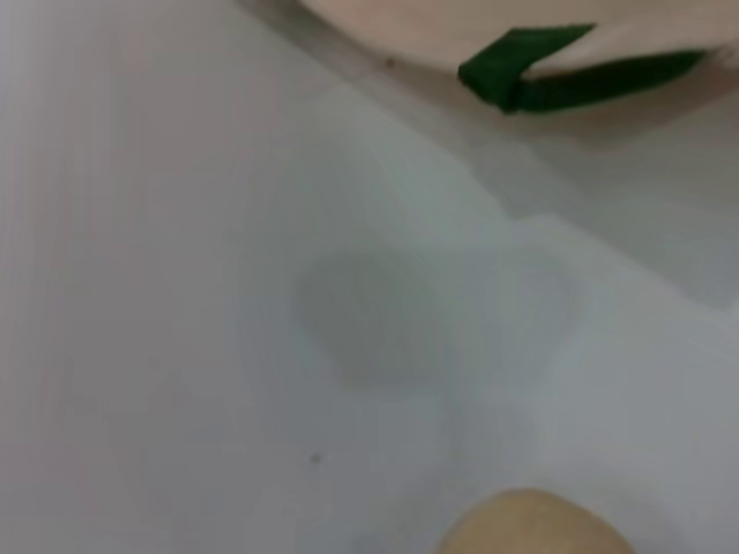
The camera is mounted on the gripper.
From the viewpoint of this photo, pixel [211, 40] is 295 mm away.
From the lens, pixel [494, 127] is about 271 mm away.
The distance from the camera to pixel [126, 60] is 298 mm.
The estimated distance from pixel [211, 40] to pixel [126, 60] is 38 mm.
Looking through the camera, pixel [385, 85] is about 281 mm away.
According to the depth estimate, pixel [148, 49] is 298 mm from the camera.
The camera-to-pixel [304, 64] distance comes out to 287 mm.
